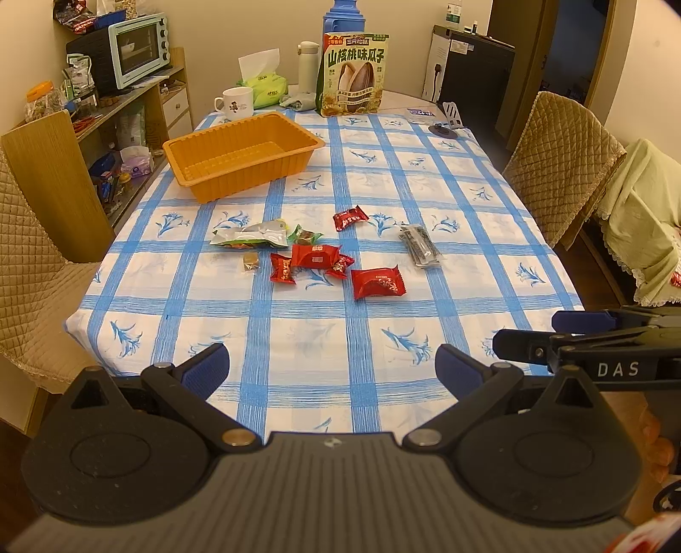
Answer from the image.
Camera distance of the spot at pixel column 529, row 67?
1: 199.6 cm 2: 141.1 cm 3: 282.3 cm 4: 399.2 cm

1

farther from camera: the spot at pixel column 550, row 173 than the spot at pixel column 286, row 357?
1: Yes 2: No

1

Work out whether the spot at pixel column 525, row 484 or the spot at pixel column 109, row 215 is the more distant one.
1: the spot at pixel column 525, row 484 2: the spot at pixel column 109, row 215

2

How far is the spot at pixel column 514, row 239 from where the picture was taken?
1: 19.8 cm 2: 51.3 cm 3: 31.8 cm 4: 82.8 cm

2

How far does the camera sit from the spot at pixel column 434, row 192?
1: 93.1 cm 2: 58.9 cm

2

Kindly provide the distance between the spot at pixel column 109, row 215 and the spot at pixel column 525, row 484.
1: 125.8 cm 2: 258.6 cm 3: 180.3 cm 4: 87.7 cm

1

